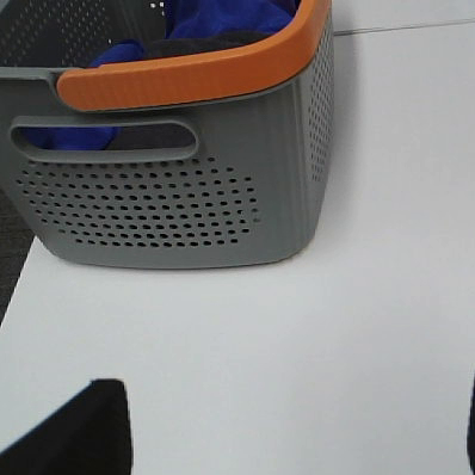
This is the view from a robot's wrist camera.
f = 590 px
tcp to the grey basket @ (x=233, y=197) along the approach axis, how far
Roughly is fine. 292 mm.
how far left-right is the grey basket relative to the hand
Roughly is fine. 37 mm to the left.
